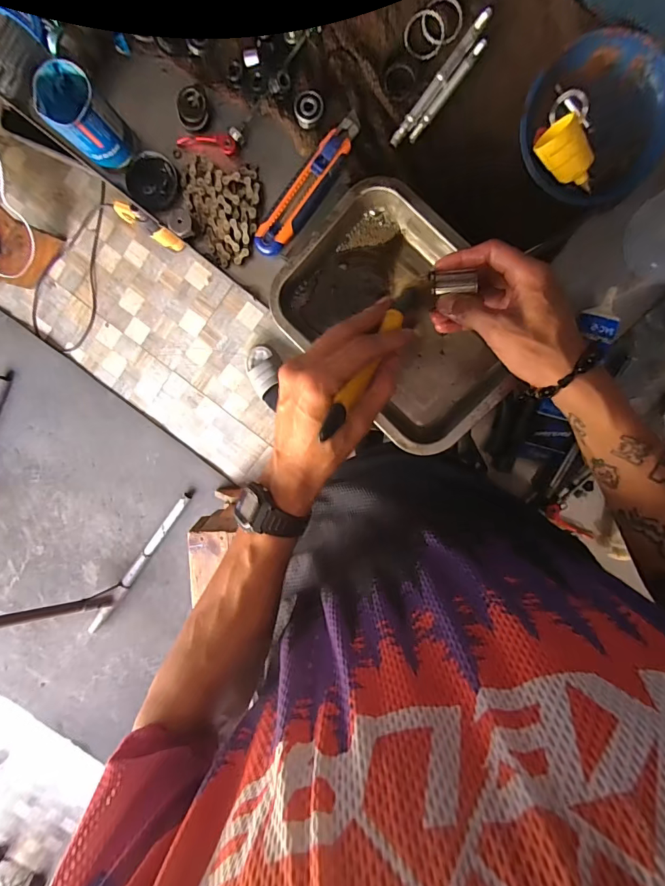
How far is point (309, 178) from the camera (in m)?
0.426
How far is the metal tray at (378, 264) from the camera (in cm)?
43.2
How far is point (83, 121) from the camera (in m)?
0.380
